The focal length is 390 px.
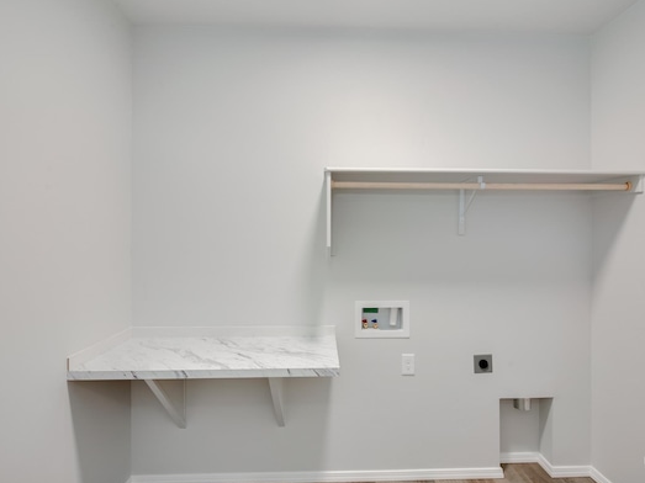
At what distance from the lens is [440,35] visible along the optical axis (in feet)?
7.03

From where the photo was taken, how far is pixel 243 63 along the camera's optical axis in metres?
2.15

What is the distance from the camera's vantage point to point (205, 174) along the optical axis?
215 centimetres

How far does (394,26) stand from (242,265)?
1.55m

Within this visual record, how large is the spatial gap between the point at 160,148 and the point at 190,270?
0.68 meters

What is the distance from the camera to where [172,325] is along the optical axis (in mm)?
2138

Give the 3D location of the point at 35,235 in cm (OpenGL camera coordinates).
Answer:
(-102, 2, -144)

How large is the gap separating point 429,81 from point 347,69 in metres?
0.47

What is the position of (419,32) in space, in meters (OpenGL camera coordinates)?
(0.55, 1.17, -2.14)

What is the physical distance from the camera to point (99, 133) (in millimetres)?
1854

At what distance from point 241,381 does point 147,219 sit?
3.33 feet

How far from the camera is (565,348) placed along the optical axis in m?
2.15

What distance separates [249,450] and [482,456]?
129cm

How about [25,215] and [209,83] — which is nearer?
[25,215]

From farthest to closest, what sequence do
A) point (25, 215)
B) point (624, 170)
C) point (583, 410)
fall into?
1. point (583, 410)
2. point (624, 170)
3. point (25, 215)

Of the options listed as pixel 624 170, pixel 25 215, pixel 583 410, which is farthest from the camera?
pixel 583 410

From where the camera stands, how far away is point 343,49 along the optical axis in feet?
7.02

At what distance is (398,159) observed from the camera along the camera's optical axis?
214 cm

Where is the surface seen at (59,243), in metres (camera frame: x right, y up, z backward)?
(-1.02, -0.01, -1.57)

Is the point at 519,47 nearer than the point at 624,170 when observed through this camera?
No

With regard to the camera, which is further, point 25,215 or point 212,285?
point 212,285

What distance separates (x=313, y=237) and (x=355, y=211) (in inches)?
10.8

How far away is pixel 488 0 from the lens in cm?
185
